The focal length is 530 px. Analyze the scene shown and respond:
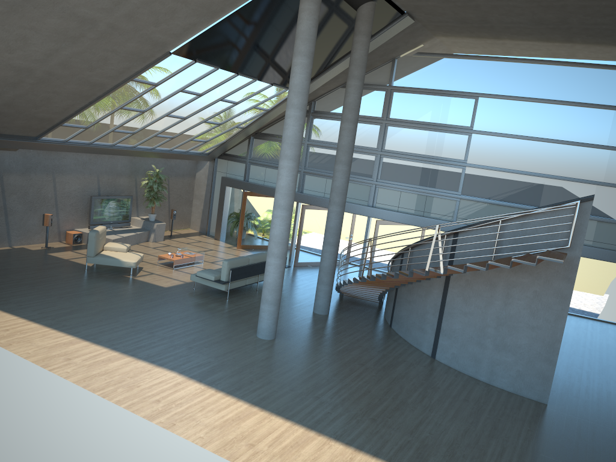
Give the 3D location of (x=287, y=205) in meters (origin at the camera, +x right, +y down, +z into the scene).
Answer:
(-0.38, -0.47, 9.89)

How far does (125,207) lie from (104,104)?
531 cm

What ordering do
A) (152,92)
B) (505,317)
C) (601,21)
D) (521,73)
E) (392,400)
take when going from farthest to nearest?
(521,73)
(152,92)
(601,21)
(505,317)
(392,400)

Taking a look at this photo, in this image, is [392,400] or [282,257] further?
[282,257]

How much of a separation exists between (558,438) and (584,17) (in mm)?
8253

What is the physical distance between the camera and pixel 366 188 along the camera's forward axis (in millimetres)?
15841

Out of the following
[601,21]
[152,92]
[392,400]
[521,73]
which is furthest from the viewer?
[521,73]

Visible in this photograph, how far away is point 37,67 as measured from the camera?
9989mm

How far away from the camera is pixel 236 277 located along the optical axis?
12.6m

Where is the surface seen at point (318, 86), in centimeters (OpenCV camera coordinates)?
(30, -411, 1516)

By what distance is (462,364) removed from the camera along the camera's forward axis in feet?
32.8

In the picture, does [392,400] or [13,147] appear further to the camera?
[13,147]

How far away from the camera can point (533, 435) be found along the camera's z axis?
7970 millimetres

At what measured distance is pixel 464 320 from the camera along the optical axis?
9974 mm

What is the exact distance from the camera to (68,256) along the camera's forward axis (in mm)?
14209

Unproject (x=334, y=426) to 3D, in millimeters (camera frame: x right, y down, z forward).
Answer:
(373, 2721, 7435)

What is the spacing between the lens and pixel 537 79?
13.6 m

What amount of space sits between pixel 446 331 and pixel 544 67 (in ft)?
25.2

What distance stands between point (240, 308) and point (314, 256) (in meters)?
5.53

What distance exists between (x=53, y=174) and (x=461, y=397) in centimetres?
1229

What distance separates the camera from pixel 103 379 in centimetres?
784

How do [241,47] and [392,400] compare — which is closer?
[392,400]

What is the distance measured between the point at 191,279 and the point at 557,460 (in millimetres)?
8545
